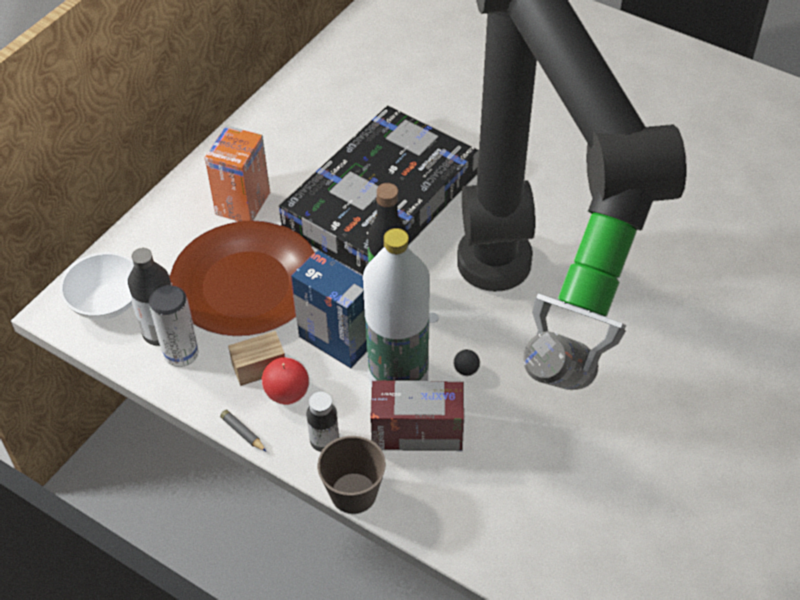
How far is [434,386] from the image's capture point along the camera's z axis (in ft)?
5.540

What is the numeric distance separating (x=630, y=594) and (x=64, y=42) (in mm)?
1219

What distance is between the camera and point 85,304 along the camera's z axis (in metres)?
1.887

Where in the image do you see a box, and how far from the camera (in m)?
[417,415], 1.659 m

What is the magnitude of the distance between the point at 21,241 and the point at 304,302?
0.614 metres

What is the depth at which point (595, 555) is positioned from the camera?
5.302ft

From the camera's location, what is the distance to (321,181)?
1972 mm

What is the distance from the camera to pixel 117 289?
6.252 feet

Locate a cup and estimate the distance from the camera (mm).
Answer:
(352,472), 1691 mm

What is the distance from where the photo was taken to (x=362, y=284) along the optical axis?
1.722 metres

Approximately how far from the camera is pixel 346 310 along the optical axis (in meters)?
1.700

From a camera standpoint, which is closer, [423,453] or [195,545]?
[423,453]

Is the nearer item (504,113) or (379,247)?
(504,113)

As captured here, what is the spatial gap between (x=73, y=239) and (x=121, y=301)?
376 millimetres

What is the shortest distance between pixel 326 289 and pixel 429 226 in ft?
1.074

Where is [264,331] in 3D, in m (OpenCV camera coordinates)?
(-0.203, 0.047, 1.828)

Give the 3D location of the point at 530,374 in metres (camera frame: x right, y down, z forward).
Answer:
(0.153, 0.087, 1.428)

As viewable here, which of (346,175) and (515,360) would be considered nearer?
(515,360)

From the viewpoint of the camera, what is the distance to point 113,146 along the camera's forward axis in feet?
7.200
